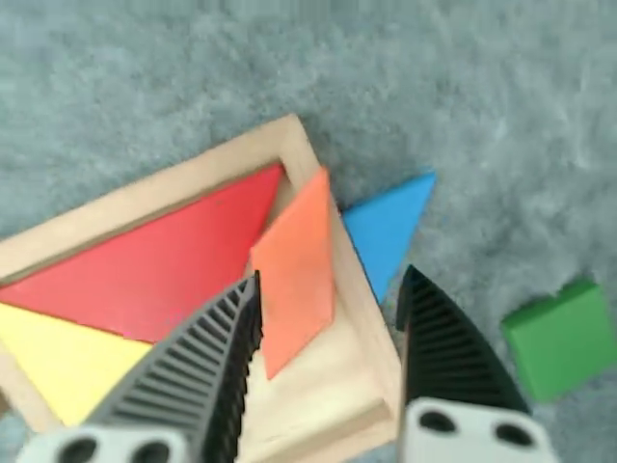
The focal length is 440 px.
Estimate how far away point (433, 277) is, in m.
0.148
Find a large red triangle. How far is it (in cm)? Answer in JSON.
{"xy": [154, 265], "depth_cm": 13.0}
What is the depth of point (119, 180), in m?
0.130
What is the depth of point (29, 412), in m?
0.142
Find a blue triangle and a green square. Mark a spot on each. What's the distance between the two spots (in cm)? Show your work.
Blue triangle: at (386, 228), depth ~ 13.6 cm
Green square: at (558, 338), depth ~ 15.0 cm
Gap in the image plane ~ 7.2 cm
Depth gap = 15.0 - 13.6 = 1.4 cm
Distance = sqrt(gap in the image plane**2 + depth gap**2) = sqrt(7.2**2 + 1.4**2) = 7.3 cm
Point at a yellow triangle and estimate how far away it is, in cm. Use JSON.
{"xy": [67, 362], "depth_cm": 13.9}
